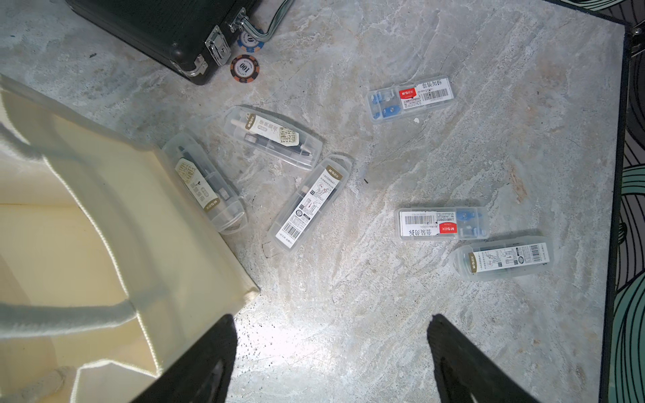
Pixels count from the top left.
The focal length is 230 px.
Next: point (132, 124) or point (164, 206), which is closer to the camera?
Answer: point (164, 206)
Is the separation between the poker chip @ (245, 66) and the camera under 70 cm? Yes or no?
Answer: Yes.
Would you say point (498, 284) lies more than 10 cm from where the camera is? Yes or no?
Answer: Yes.
